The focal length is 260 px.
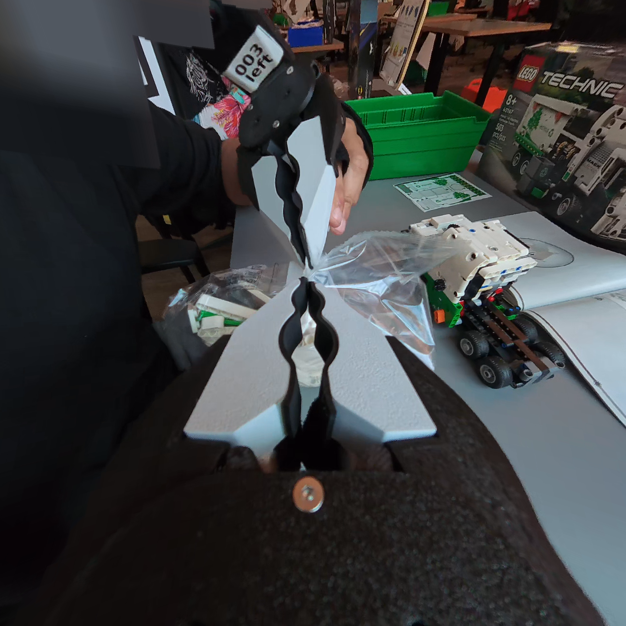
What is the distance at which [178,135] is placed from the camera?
354 mm

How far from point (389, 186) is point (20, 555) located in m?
0.69

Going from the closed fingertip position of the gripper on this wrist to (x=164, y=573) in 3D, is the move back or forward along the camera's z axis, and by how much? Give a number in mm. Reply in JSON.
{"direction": "back", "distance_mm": 112}

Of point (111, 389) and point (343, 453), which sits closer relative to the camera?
point (343, 453)

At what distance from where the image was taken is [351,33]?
1205 mm

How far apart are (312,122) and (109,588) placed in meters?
0.22

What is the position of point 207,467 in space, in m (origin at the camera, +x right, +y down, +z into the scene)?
(-0.023, 0.034, 0.058)

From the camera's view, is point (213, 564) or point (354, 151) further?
point (354, 151)

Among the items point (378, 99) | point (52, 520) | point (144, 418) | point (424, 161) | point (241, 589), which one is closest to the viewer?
point (241, 589)

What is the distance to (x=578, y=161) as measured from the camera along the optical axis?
1.232ft

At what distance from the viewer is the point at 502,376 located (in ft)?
0.78

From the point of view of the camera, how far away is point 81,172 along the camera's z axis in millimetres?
264

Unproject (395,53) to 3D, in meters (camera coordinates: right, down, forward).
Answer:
(0.320, -0.998, 1.011)

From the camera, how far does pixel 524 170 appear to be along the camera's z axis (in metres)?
0.45

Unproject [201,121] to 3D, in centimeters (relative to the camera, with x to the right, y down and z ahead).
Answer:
(-31.5, -54.3, 74.4)

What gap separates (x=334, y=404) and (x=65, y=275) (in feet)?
0.98

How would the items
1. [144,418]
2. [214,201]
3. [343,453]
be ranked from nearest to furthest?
[144,418]
[343,453]
[214,201]

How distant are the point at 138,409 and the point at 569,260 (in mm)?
595

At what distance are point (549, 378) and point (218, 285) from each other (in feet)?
0.99

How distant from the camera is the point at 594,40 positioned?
1069 mm

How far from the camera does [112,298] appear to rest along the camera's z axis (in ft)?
0.95

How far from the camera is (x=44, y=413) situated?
9.09 inches

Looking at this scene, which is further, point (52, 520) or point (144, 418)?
point (52, 520)

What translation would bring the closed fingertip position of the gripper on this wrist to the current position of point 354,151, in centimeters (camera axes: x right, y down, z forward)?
(3.5, -11.5, 5.9)

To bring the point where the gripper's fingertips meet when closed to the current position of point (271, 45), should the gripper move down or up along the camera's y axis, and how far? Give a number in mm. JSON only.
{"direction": "up", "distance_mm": 170}

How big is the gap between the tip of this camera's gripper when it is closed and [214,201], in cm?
37.9

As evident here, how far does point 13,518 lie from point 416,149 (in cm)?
73.6
